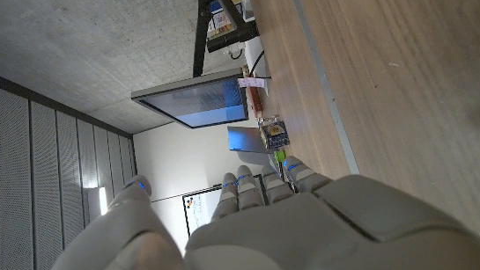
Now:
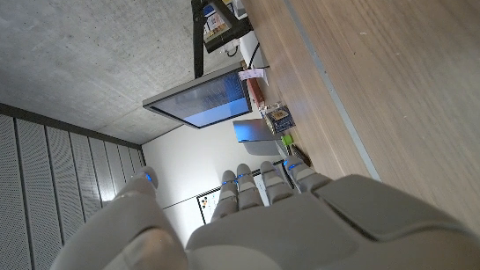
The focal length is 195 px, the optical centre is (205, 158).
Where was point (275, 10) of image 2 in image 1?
[285, 17]
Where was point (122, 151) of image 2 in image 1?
[112, 139]
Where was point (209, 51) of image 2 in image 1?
[210, 50]
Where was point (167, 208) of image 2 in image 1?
[151, 203]
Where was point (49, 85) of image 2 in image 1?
[38, 58]
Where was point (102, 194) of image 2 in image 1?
[84, 181]
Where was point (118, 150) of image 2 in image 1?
[107, 137]
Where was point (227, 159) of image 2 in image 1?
[218, 163]
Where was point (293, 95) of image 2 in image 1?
[292, 110]
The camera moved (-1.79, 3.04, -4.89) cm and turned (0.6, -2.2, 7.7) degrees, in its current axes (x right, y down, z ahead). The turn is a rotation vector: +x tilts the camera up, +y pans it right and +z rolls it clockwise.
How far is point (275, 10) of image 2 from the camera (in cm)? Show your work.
Match in image 1: (285, 17)
Lens distortion: small, but non-square pixels can throw off triangulation
Estimated depth ≈ 38.4 cm
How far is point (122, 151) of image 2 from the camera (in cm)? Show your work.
Match in image 1: (112, 139)
Lens distortion: small
Corrected for the turn = (112, 139) rotated by (-0.6, 2.2, -7.7) degrees = (120, 153)
Shift in x = 120 - 122 = -2 px, too small to triangulate
Estimated depth ≈ 239.3 cm
